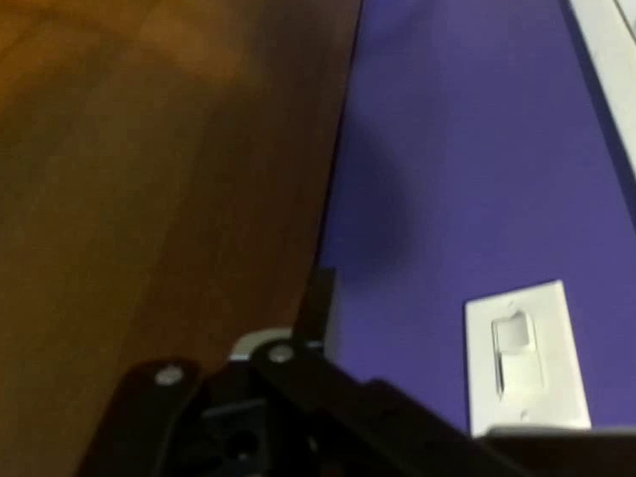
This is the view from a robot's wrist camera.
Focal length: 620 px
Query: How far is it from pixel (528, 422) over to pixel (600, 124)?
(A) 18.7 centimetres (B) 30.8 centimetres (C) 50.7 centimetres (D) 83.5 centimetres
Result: (B) 30.8 centimetres
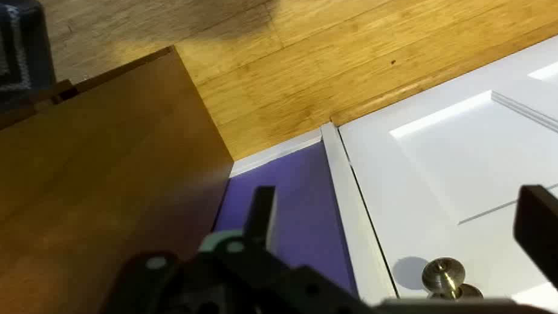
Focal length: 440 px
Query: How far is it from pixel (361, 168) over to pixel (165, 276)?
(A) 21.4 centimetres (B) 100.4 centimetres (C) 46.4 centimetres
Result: (B) 100.4 centimetres
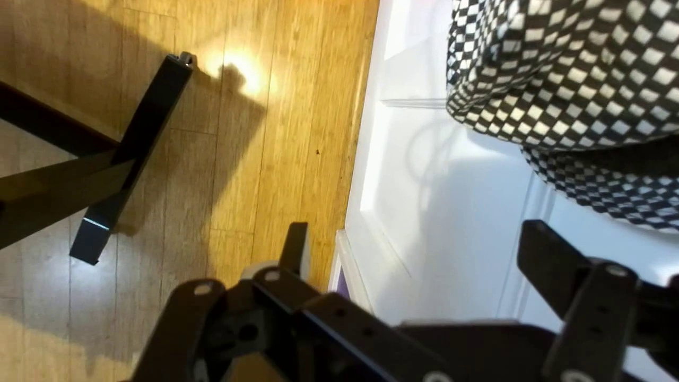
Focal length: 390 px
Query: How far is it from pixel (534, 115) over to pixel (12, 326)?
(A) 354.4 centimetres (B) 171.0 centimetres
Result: (B) 171.0 centimetres
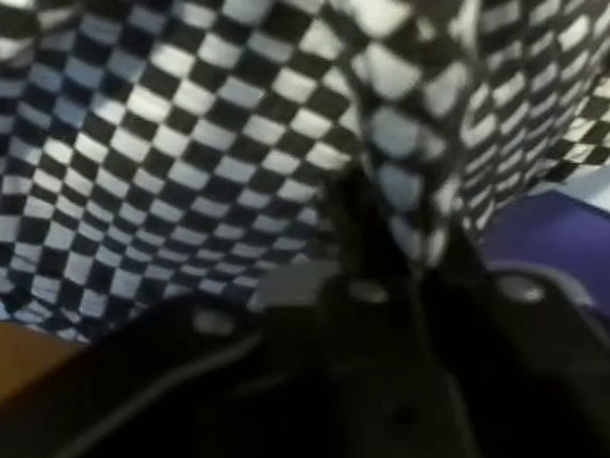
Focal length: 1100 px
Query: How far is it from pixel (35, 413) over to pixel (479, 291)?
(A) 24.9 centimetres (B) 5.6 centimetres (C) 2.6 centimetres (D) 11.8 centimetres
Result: (B) 5.6 centimetres
